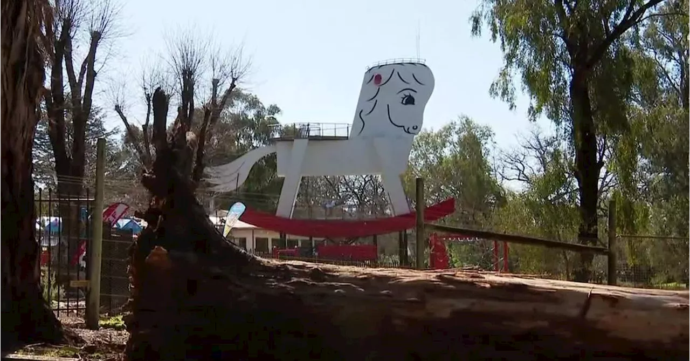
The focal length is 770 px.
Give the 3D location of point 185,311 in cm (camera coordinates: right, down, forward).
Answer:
(-104, 85, 496)

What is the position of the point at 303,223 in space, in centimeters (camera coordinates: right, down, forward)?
(-159, 164, 2948)

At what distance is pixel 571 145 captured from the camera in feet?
55.4

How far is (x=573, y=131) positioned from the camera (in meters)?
16.4

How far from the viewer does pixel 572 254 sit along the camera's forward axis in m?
12.6

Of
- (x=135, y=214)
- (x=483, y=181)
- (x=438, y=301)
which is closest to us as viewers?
(x=438, y=301)

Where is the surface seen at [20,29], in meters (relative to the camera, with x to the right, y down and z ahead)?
(-2.70, -1.26, 6.39)

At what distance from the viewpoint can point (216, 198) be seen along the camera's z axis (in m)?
40.6

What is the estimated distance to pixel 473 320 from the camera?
4445mm

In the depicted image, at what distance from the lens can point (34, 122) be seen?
663 centimetres

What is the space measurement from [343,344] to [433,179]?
49200 millimetres

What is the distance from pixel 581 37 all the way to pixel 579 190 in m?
3.23

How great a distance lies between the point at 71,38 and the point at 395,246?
20.9m

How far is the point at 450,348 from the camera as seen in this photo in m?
4.50

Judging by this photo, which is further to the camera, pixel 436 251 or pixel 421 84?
pixel 421 84

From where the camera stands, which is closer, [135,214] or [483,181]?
[135,214]

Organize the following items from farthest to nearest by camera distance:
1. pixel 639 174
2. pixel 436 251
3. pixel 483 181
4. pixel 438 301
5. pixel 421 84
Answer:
pixel 483 181 > pixel 421 84 > pixel 639 174 > pixel 436 251 > pixel 438 301

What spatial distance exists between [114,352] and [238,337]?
150 centimetres

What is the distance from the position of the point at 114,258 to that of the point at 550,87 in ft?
33.4

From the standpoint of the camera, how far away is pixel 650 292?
4359 mm

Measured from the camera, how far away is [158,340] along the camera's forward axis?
16.4 feet

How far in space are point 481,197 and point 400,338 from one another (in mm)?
47234

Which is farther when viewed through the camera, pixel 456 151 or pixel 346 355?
pixel 456 151
